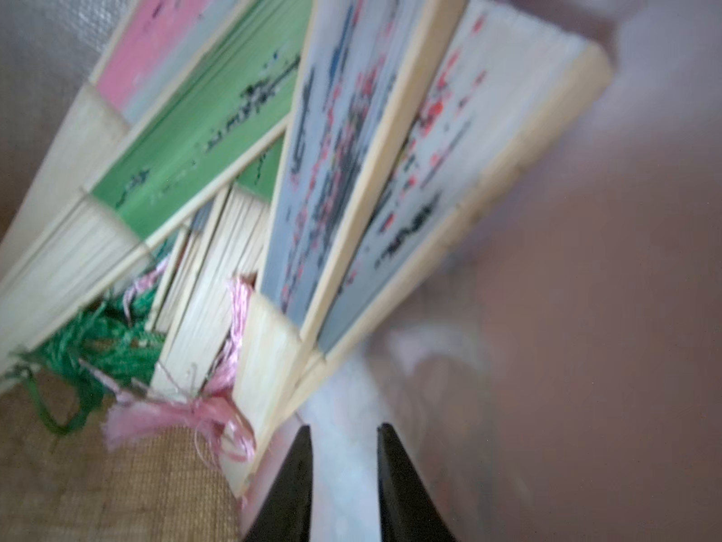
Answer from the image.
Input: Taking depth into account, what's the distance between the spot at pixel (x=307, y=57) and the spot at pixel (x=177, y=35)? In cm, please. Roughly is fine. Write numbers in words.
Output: Five centimetres
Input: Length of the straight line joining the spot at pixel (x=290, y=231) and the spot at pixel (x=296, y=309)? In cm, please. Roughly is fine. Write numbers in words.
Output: Two centimetres
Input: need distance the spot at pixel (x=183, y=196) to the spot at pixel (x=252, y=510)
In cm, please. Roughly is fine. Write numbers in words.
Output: Sixteen centimetres
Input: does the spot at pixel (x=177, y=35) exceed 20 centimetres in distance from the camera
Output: No
